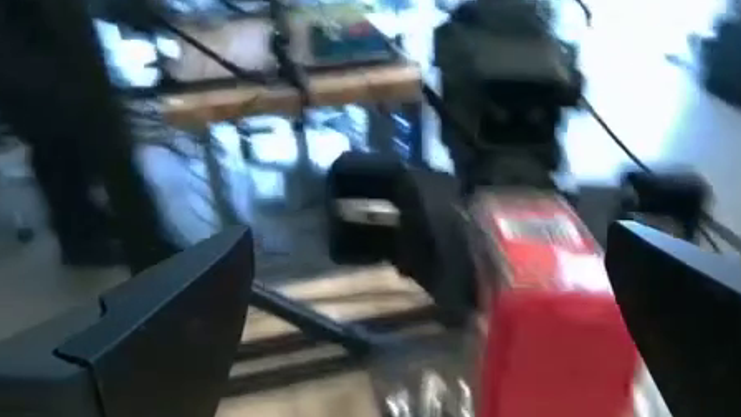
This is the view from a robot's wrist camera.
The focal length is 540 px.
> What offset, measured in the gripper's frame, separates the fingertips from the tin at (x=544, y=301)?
Right 3.3 cm / down 3.5 cm / forward 3.3 cm
